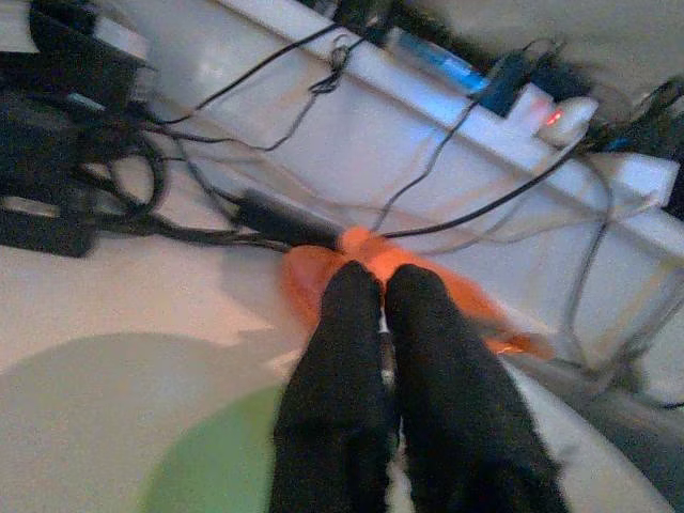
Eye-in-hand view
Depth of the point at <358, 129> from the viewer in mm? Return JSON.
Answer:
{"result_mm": 513}
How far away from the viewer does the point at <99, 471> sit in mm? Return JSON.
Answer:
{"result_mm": 158}
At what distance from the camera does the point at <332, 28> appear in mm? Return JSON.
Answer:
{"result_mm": 464}
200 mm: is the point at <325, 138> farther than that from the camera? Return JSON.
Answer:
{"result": true}
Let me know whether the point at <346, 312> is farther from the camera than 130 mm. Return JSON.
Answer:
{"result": false}
